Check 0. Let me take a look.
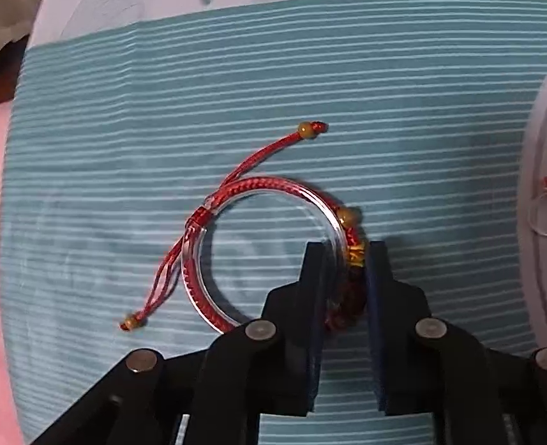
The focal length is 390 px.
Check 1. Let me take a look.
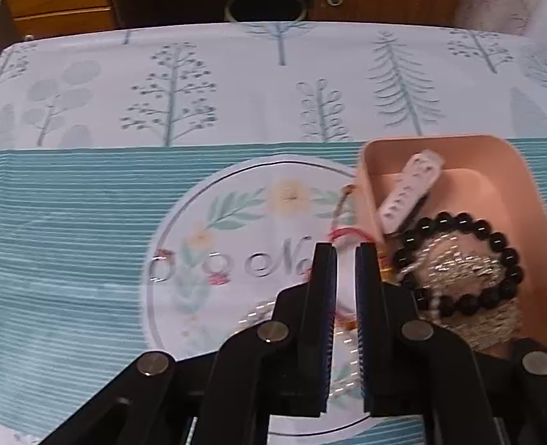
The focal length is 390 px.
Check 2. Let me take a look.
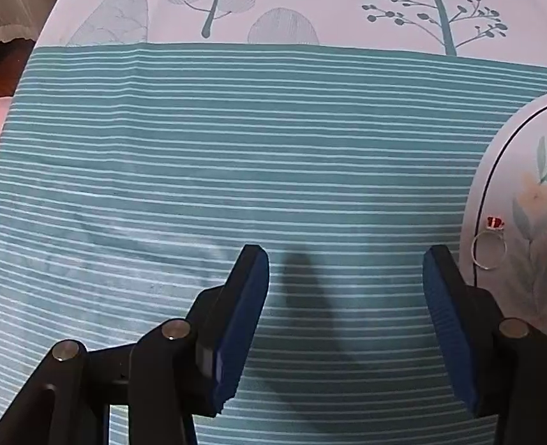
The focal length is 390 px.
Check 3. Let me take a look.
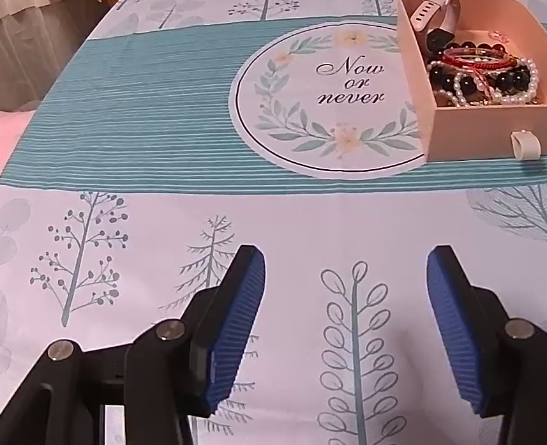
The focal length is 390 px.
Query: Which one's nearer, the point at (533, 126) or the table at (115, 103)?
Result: point at (533, 126)
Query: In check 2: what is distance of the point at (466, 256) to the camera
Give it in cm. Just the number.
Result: 14.6
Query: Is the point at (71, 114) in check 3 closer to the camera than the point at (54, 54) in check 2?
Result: no
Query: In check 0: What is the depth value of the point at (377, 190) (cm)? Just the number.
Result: 13.2
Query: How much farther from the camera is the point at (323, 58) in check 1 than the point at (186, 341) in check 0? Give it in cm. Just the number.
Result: 20.7
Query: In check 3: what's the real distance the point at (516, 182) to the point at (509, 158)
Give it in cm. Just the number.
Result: 2.2
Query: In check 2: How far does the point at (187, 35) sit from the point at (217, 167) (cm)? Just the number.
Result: 7.8
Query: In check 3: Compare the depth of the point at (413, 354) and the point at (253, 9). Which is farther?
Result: point at (253, 9)
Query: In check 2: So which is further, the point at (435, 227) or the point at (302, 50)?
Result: point at (302, 50)
